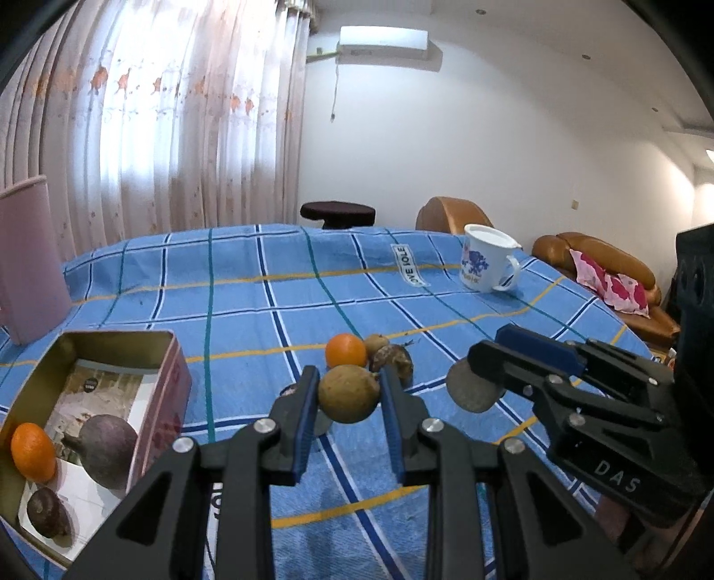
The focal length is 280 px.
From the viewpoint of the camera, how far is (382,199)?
241.0 centimetres

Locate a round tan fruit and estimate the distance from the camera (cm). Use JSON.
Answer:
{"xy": [349, 399], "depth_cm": 10.3}

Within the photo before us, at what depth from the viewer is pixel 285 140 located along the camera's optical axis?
6.459 feet

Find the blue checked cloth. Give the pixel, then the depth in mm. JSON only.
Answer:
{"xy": [250, 304], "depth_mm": 323}

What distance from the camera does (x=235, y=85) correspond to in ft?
3.786

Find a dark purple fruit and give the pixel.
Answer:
(110, 451)

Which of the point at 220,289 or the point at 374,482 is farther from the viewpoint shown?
the point at 220,289

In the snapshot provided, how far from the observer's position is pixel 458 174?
217.0cm

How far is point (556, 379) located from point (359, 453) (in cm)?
13.2

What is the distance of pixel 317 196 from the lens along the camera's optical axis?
2467mm

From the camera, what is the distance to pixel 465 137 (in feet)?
6.544

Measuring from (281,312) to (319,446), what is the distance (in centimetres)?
17.9

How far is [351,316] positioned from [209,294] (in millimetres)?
191

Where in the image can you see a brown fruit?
[48, 516]

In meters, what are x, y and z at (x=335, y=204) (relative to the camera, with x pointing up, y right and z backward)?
(0.877, -0.115, -2.255)

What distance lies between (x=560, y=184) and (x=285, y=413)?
3141 millimetres

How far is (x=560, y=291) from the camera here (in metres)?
0.368

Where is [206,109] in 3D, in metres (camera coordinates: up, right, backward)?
(1.014, -0.739, -0.997)

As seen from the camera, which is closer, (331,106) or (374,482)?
(374,482)

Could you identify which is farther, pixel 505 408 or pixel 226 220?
pixel 226 220

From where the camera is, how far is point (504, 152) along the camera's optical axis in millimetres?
1972
